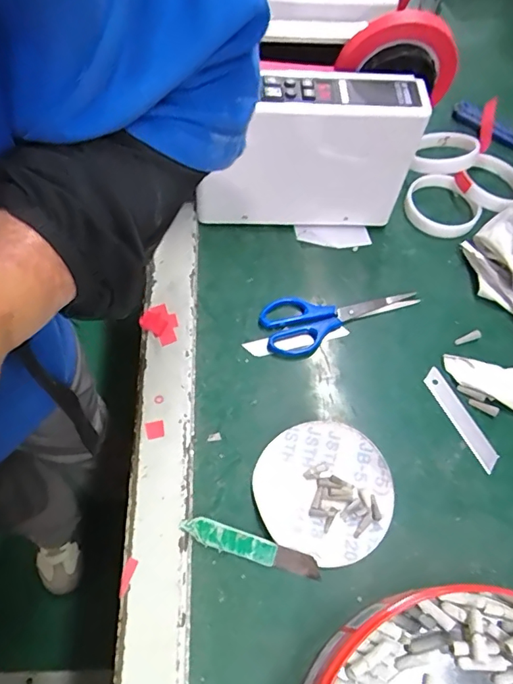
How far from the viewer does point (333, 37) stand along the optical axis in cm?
51.0

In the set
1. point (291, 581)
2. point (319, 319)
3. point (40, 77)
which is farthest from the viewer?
point (319, 319)

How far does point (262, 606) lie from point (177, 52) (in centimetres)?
36.9

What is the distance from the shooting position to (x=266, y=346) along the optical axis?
0.492 metres

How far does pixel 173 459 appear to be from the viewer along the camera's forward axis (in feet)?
1.394

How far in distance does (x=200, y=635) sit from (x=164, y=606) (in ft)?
0.115

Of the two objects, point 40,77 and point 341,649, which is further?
point 341,649

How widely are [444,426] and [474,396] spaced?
43 mm

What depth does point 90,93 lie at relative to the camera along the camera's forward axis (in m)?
0.220

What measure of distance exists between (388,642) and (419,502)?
114mm

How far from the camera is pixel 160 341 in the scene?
0.480 metres

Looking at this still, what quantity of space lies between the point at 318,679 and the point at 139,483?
19.4cm

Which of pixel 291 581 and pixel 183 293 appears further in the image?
pixel 183 293

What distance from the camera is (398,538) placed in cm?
41.4

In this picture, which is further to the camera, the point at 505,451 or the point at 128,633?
the point at 505,451

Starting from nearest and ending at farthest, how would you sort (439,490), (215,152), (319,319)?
(215,152)
(439,490)
(319,319)

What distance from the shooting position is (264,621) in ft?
1.233

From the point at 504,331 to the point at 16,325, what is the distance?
457mm

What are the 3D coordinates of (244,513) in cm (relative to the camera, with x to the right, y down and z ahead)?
(-1.0, 14.2, 40.9)

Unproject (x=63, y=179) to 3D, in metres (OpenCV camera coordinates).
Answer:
(-0.085, -0.071, 0.222)

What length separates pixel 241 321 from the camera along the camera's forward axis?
512 mm

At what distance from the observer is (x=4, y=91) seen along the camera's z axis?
0.208 m

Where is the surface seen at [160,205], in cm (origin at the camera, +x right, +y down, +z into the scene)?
(-5.1, -7.2, 26.6)
